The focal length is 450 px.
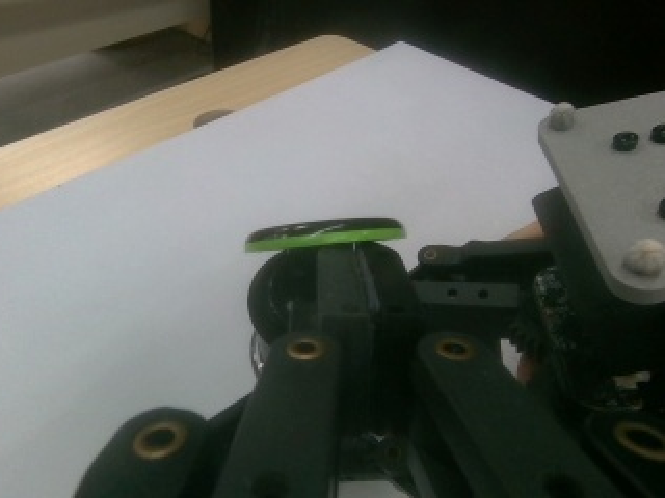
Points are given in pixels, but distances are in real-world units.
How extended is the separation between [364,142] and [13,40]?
1.321 metres

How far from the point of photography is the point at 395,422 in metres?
0.081

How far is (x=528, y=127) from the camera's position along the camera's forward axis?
0.409 meters

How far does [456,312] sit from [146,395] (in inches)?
5.79

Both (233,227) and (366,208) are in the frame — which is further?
(366,208)

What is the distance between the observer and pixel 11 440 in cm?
18.2

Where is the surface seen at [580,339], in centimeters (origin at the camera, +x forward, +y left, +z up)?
(10.4, -5.6, -2.0)

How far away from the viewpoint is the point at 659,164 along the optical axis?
3.43 inches

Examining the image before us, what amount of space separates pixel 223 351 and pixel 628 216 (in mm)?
187

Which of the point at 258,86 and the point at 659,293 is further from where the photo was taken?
the point at 258,86

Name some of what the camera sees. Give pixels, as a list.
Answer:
- black cap [275, 297]
- green lid [327, 231]

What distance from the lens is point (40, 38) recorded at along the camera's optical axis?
49.08 inches

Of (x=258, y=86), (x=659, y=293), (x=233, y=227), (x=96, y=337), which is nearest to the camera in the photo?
(x=659, y=293)

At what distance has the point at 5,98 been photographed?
1474mm

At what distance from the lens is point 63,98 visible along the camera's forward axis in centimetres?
151.4

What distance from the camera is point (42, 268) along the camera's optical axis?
0.805 feet

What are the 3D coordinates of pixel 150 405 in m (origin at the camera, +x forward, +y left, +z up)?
(0.200, 0.083, -0.071)

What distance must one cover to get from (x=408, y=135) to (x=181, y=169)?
186mm
